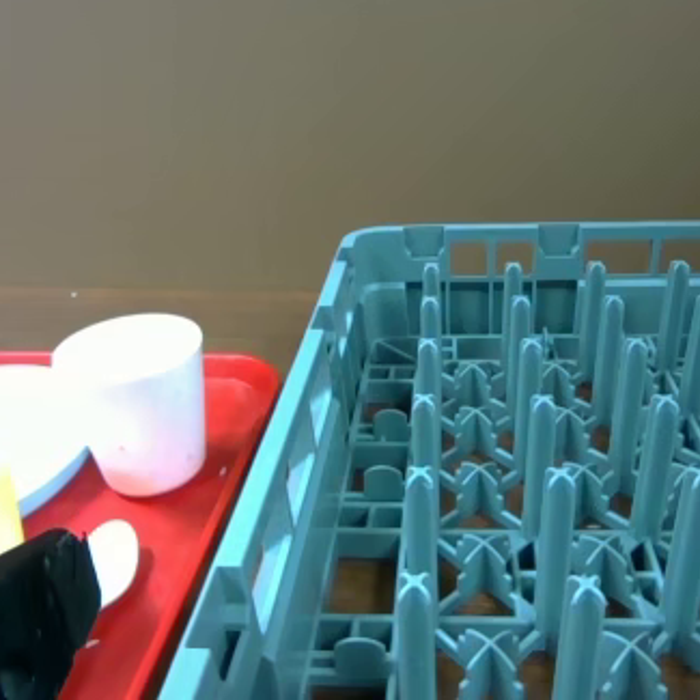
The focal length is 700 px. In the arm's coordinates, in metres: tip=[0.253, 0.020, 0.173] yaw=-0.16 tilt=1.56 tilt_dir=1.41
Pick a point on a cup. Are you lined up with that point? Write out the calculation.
Cup: pixel (130, 362)
Going straight down, the gripper lands: below the picture
Offset right in the picture ≈ -0.158 m
Offset up in the picture ≈ 0.250 m
Picture right, in the arm's axes = (cos(yaw), sin(yaw)) = (cos(-0.16), sin(-0.16)) = (0.987, -0.159)
Picture up, in the arm's axes = (-sin(yaw), cos(yaw)) = (0.159, 0.987)
Move = offset right · picture right + offset up · picture up = -0.158 · (0.987, -0.159) + 0.250 · (0.159, 0.987) = (-0.116, 0.272) m
New position = tip + move = (0.253, 0.020) + (-0.116, 0.272) = (0.137, 0.292) m
Distance to move = √((-0.116)² + 0.272²) = 0.296 m
Lined up (within 0.02 m)? 0.296 ≥ 0.02, so no
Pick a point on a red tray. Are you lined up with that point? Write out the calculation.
Red tray: pixel (177, 520)
Going straight down, the gripper lands: below the picture
Offset right in the picture ≈ -0.132 m
Offset up in the picture ≈ 0.212 m
Picture right, in the arm's axes = (cos(yaw), sin(yaw)) = (cos(-0.16), sin(-0.16)) = (0.987, -0.159)
Picture up, in the arm's axes = (-sin(yaw), cos(yaw)) = (0.159, 0.987)
Move = offset right · picture right + offset up · picture up = -0.132 · (0.987, -0.159) + 0.212 · (0.159, 0.987) = (-0.097, 0.230) m
New position = tip + move = (0.253, 0.020) + (-0.097, 0.230) = (0.156, 0.250) m
Distance to move = √((-0.097)² + 0.230²) = 0.250 m
Lined up (within 0.02 m)? 0.250 ≥ 0.02, so no
